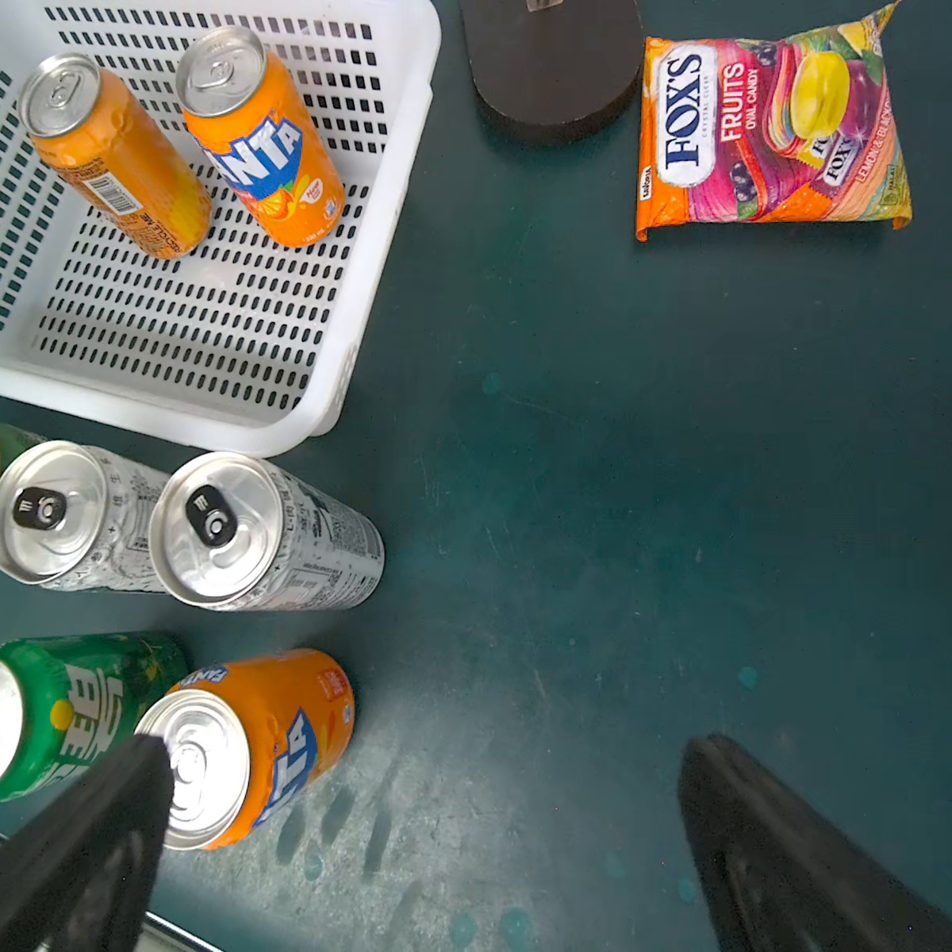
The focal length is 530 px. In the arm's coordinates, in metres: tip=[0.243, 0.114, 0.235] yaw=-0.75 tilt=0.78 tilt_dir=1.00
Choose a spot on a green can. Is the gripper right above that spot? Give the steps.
Green can: pixel (31, 708)
Going straight down, the gripper lands at: (481, 686)
Gap right in the picture: about -0.190 m
Gap up in the picture: about -0.006 m
Picture right, in the arm's axes = (cos(yaw), sin(yaw)) = (cos(-0.75), sin(-0.75)) = (0.732, -0.682)
Picture up, in the arm's axes = (-sin(yaw), cos(yaw)) = (0.682, 0.732)
Move = gap right * picture right + gap up * picture up = -0.190 * (0.732, -0.682) + (-0.006) * (0.682, 0.732) = (-0.143, 0.125) m
Goal = tip + move = (0.243, 0.114) + (-0.143, 0.125) = (0.100, 0.239) m
Length of the move = sqrt((-0.143)^2 + 0.125^2) = 0.190 m
Lined up (within 0.02 m)? 0.190 >= 0.02, so no
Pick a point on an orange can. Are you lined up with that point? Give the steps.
Orange can: pixel (253, 722)
Going straight down, the gripper lands at: (481, 686)
Gap right in the picture: about -0.087 m
Gap up in the picture: about -0.008 m
Picture right, in the arm's axes = (cos(yaw), sin(yaw)) = (cos(-0.75), sin(-0.75)) = (0.732, -0.682)
Picture up, in the arm's axes = (-sin(yaw), cos(yaw)) = (0.682, 0.732)
Move = gap right * picture right + gap up * picture up = -0.087 * (0.732, -0.682) + (-0.008) * (0.682, 0.732) = (-0.069, 0.053) m
Goal = tip + move = (0.243, 0.114) + (-0.069, 0.053) = (0.174, 0.167) m
Length of the move = sqrt((-0.069)^2 + 0.053^2) = 0.087 m
Lined up (within 0.02 m)? 0.087 >= 0.02, so no
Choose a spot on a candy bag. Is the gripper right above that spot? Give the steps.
Candy bag: pixel (766, 120)
Going straight down, the gripper lands at: (481, 686)
Gap right in the picture: about 0.184 m
Gap up in the picture: about 0.310 m
Picture right, in the arm's axes = (cos(yaw), sin(yaw)) = (cos(-0.75), sin(-0.75)) = (0.732, -0.682)
Picture up, in the arm's axes = (-sin(yaw), cos(yaw)) = (0.682, 0.732)
Move = gap right * picture right + gap up * picture up = 0.184 * (0.732, -0.682) + 0.310 * (0.682, 0.732) = (0.346, 0.101) m
Goal = tip + move = (0.243, 0.114) + (0.346, 0.101) = (0.589, 0.215) m
Length of the move = sqrt(0.346^2 + 0.101^2) = 0.360 m
Lined up (within 0.02 m)? 0.360 >= 0.02, so no
